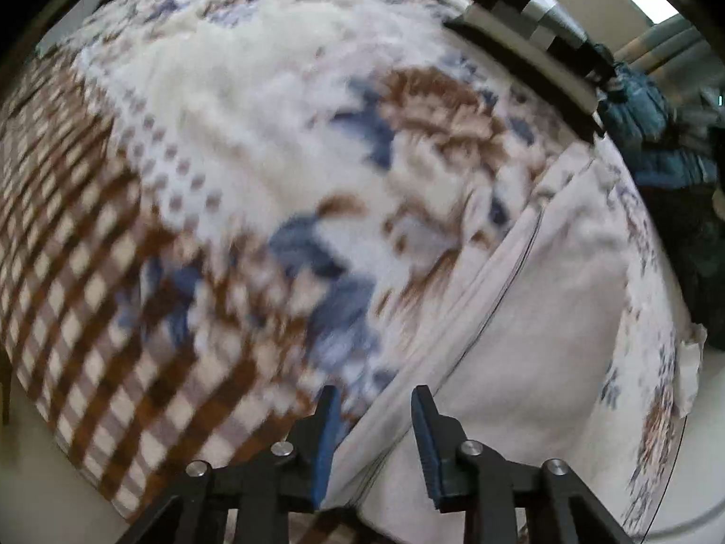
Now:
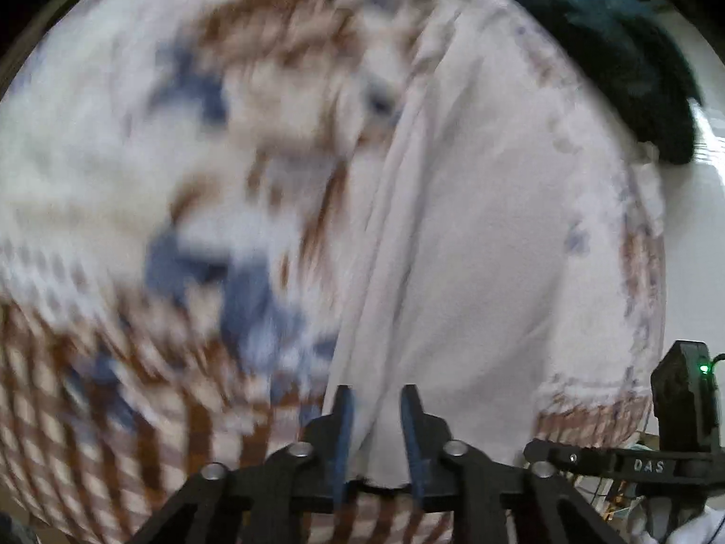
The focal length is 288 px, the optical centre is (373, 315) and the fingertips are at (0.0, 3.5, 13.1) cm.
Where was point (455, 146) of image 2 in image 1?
[541, 267]
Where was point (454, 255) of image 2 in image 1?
[510, 353]
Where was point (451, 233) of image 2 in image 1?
[515, 334]
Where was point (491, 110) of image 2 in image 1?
[577, 250]
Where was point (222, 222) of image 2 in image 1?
[354, 238]
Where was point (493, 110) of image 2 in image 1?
[579, 250]
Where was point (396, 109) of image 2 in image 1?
[509, 224]
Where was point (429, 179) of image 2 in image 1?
[513, 283]
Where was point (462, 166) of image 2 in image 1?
[542, 286]
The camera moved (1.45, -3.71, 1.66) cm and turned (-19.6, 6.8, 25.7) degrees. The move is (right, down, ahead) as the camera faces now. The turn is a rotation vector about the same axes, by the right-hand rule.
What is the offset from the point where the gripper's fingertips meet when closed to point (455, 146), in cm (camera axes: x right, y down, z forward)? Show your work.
In image 1: (541, 267)
Lens distortion: too large to triangulate
Depth ~ 16.3 cm
Right of the camera ~ 5.5 cm
Down from the camera ~ -11.3 cm
From the fingertips = (right, down, depth) - fingertips = (5.5, -11.3, 16.3) - (0.0, 3.5, 13.1) = (5.5, -14.8, 3.2) cm
If I closed now, would that point be between the fingertips? no
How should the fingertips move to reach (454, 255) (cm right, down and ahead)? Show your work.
In image 1: (510, 353)
Lens distortion: small
Without the rotation = (510, 353) rotated by (19.6, -6.8, -25.7) degrees = (457, 201)
Parallax in y = 201 - 255 = -54 px
Pixels from centre = 201 - 315 = -114 px
Depth = (focal length * move down - pixels from centre * move ahead) / parallax = (288 * (-3.71) - (-114) * 1.66) / (-54) = (-1068.48 - (-189.24)) / (-54) = -879.24 / (-54) = 16.3 cm
Right of the camera ~ 4.8 cm
Down from the camera ~ -3.5 cm
From the fingertips = (right, down, depth) - fingertips = (4.8, -3.5, 16.3) - (0.0, 3.5, 13.1) = (4.8, -7.0, 3.2) cm
If I closed now, would that point be between the fingertips? no
